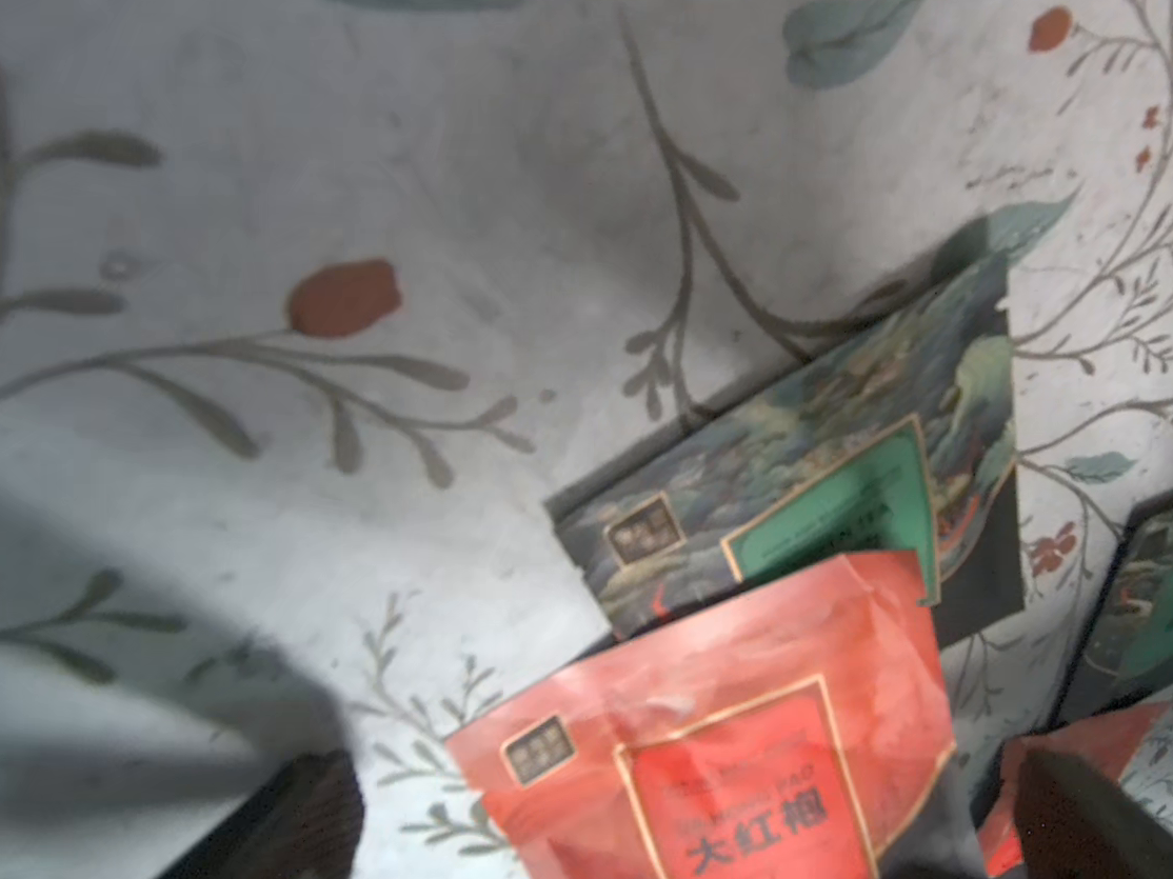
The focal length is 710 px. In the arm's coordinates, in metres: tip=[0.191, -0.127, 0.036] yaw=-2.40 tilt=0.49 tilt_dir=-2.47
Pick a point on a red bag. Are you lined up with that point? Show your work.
Red bag: pixel (712, 780)
Spot straight below the gripper: (618, 672)
Error right in the image ~ 0.012 m
Error up in the image ~ -0.022 m
Image right, in the arm's axes = (cos(yaw), sin(yaw)) = (cos(-2.40), sin(-2.40)) = (-0.737, -0.675)
Image up, in the arm's axes = (-sin(yaw), cos(yaw)) = (0.675, -0.737)
Move = error right * image right + error up * image up = 0.012 * (-0.737, -0.675) + (-0.022) * (0.675, -0.737) = (-0.024, 0.008) m
New position = tip + move = (0.191, -0.127) + (-0.024, 0.008) = (0.167, -0.119) m
Distance to move = sqrt((-0.024)**2 + 0.008**2) = 0.025 m
Lined up (within 0.02 m)? 0.025 >= 0.02, so no
